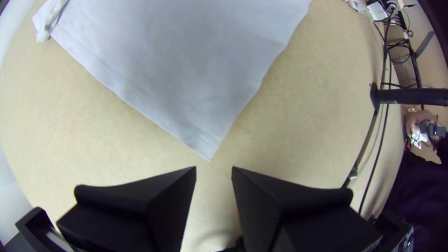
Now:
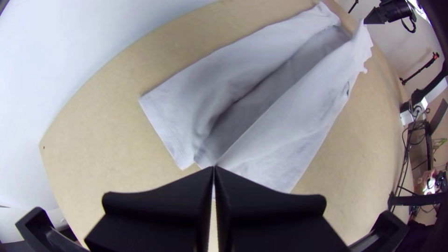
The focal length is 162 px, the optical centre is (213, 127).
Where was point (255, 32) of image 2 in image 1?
out of view
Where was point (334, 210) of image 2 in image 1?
[241, 57]
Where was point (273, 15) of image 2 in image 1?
out of view
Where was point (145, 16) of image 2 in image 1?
out of view
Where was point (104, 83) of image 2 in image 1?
out of view
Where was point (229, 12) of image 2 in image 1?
out of view
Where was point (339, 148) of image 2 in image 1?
out of view
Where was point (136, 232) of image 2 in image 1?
on the gripper
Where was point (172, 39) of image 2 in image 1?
out of view
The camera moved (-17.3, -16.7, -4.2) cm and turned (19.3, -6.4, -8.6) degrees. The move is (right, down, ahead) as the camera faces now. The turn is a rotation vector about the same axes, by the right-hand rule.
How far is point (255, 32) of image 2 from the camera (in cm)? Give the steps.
In image 1: out of view, so can't triangulate
Depth ≈ 29.7 cm
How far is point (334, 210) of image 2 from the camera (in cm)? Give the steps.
In image 1: (241, 57)
Lens distortion: too large to triangulate
Depth ≈ 20.8 cm
